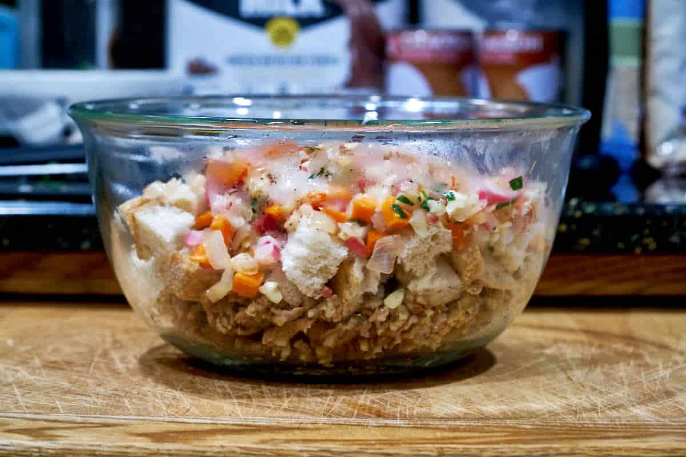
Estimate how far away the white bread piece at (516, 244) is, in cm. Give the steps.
Edges: (493, 253), (545, 241)
True size ≈ 2.2 cm
Size in the image = √((545 − 493)² + (253 − 241)²) = 53 px
Focal length ≈ 1640 px
Depth = focal length × true size / size in the image = 1640 × 2.2 / 53 = 68.1 cm
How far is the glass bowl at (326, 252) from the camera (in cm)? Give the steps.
Edges: (68, 109), (588, 112)
True size ≈ 20.5 cm
Size in the image = √((588 − 68)² + (112 − 109)²) = 520 px
Depth = focal length × true size / size in the image = 1640 × 20.5 / 520 = 64.7 cm
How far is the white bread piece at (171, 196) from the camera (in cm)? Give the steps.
Edges: (142, 195), (205, 189)
True size ≈ 2.5 cm
Size in the image = √((205 − 142)² + (195 − 189)²) = 63 px
Depth = focal length × true size / size in the image = 1640 × 2.5 / 63 = 65.1 cm
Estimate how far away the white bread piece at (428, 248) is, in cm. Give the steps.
Edges: (403, 270), (449, 229)
True size ≈ 2.4 cm
Size in the image = √((449 − 403)² + (270 − 229)²) = 62 px
Depth = focal length × true size / size in the image = 1640 × 2.4 / 62 = 63.5 cm
